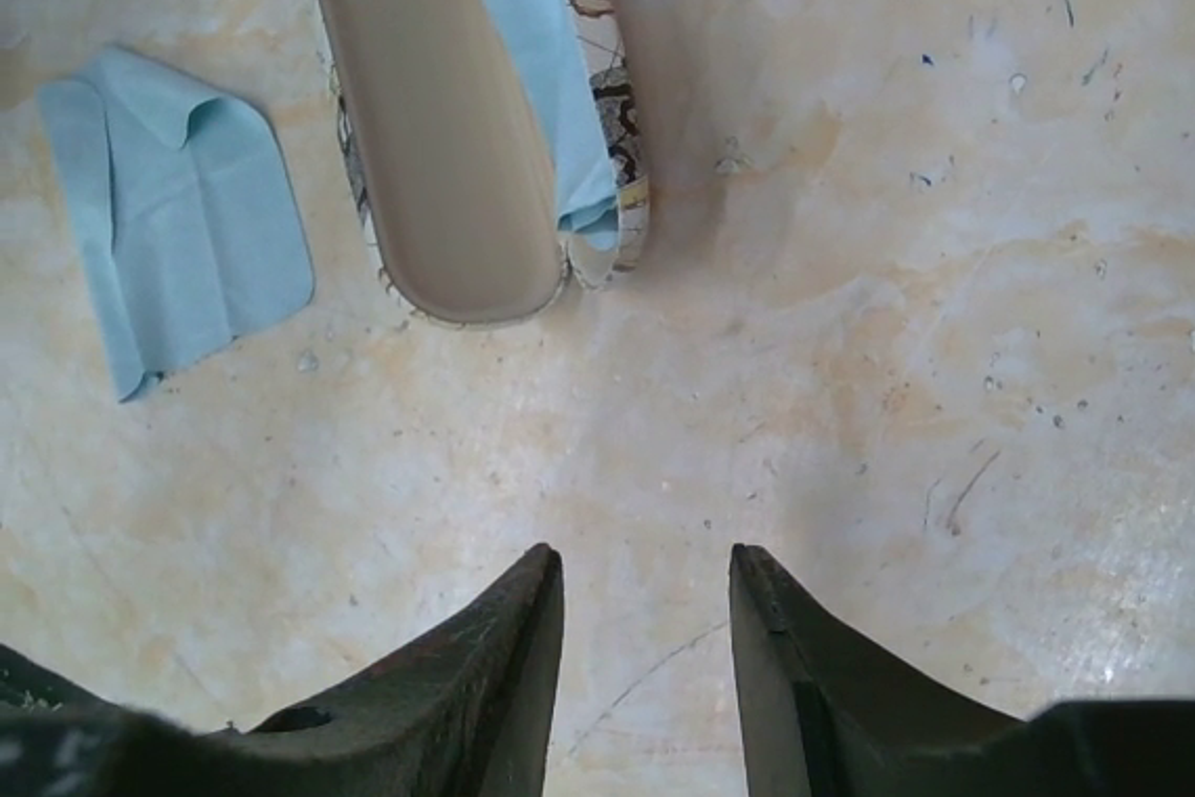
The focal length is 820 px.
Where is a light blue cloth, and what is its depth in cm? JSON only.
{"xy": [175, 179], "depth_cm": 32.1}
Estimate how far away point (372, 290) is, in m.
0.294
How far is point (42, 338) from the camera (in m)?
0.348
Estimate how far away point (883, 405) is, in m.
0.240
